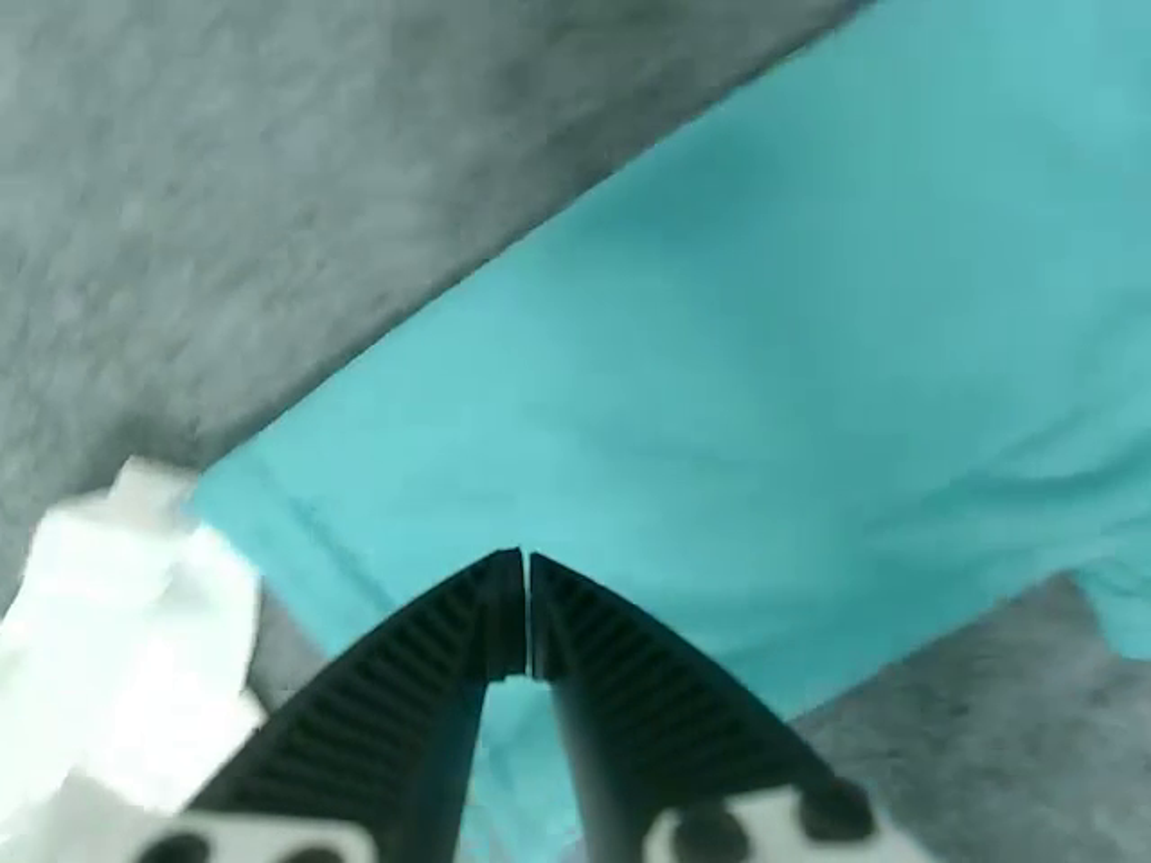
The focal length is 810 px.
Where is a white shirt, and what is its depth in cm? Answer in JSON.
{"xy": [110, 630], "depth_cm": 20.7}
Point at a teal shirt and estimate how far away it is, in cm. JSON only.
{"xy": [810, 326], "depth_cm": 21.0}
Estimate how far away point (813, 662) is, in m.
0.228
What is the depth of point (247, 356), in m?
0.225
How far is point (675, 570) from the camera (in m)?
0.227
